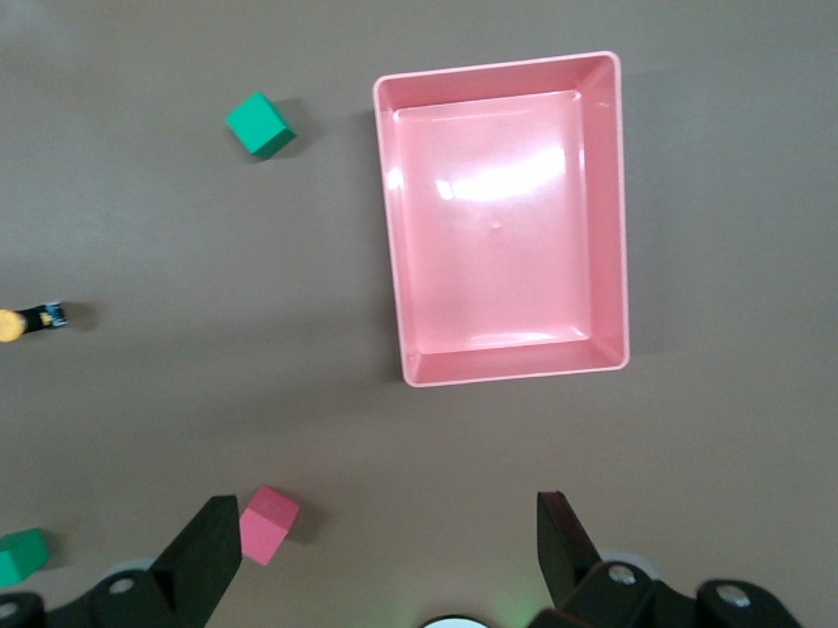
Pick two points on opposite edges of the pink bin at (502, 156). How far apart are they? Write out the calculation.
Actual size ≈ 32.0 cm
Edges: (494, 65), (527, 375)
Apparent size = √((527 − 494)² + (375 − 65)²) = 312 px
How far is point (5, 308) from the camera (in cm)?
65.3
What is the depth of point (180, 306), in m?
0.645
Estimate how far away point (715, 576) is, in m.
0.684
